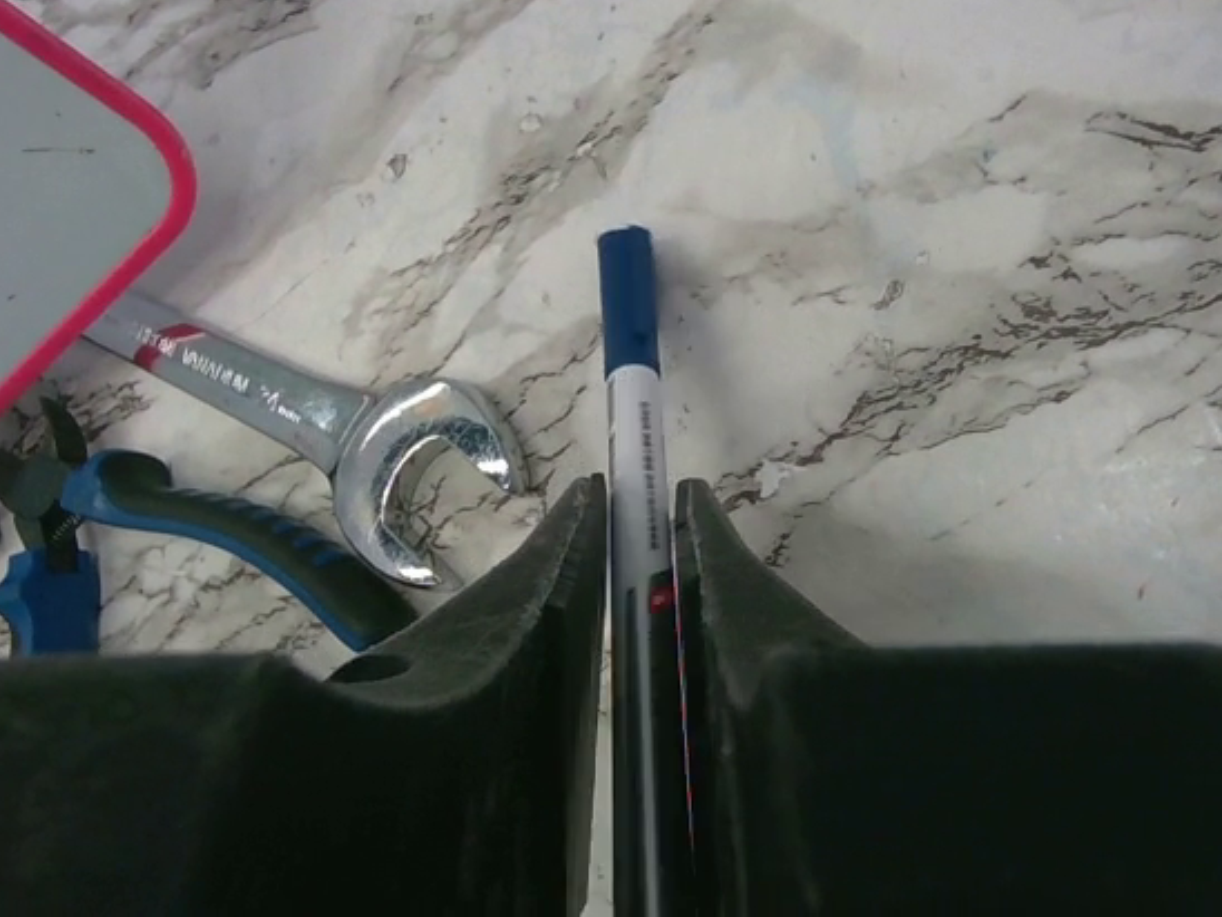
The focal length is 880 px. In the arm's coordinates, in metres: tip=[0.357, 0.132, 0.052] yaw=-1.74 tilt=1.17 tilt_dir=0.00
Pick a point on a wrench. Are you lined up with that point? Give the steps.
Wrench: at (373, 442)
Going straight down, the gripper lands at: (641, 502)
Error right in the picture ≈ -0.083 m
Error up in the picture ≈ 0.023 m
Picture right, in the arm's axes = (cos(yaw), sin(yaw)) = (cos(-1.74), sin(-1.74)) = (-0.168, -0.986)
Picture up, in the arm's axes = (-sin(yaw), cos(yaw)) = (0.986, -0.168)
Move = error right · picture right + error up · picture up = -0.083 · (-0.168, -0.986) + 0.023 · (0.986, -0.168) = (0.037, 0.078) m
Goal = tip + move = (0.357, 0.132) + (0.037, 0.078) = (0.394, 0.210) m
Distance to move = √(0.037² + 0.078²) = 0.086 m
Lined up (within 0.02 m)? 0.086 ≥ 0.02, so no
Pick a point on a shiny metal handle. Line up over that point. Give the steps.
Shiny metal handle: at (308, 413)
Going straight down, the gripper lands at: (641, 502)
Error right in the picture ≈ -0.105 m
Error up in the picture ≈ 0.033 m
Picture right, in the arm's axes = (cos(yaw), sin(yaw)) = (cos(-1.74), sin(-1.74)) = (-0.168, -0.986)
Picture up, in the arm's axes = (-sin(yaw), cos(yaw)) = (0.986, -0.168)
Move = error right · picture right + error up · picture up = -0.105 · (-0.168, -0.986) + 0.033 · (0.986, -0.168) = (0.050, 0.098) m
Goal = tip + move = (0.357, 0.132) + (0.050, 0.098) = (0.407, 0.230) m
Distance to move = √(0.050² + 0.098²) = 0.110 m
Lined up to begin with (within 0.02 m)? 0.110 ≥ 0.02, so no
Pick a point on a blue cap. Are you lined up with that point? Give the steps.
Blue cap: at (627, 248)
Going straight down, the gripper lands at: (641, 502)
Error right in the picture ≈ -0.008 m
Error up in the picture ≈ 0.054 m
Picture right, in the arm's axes = (cos(yaw), sin(yaw)) = (cos(-1.74), sin(-1.74)) = (-0.168, -0.986)
Picture up, in the arm's axes = (-sin(yaw), cos(yaw)) = (0.986, -0.168)
Move = error right · picture right + error up · picture up = -0.008 · (-0.168, -0.986) + 0.054 · (0.986, -0.168) = (0.055, -0.001) m
Goal = tip + move = (0.357, 0.132) + (0.055, -0.001) = (0.412, 0.131) m
Distance to move = √(0.055² + (-0.001)²) = 0.055 m
Lined up (within 0.02 m)? 0.055 ≥ 0.02, so no
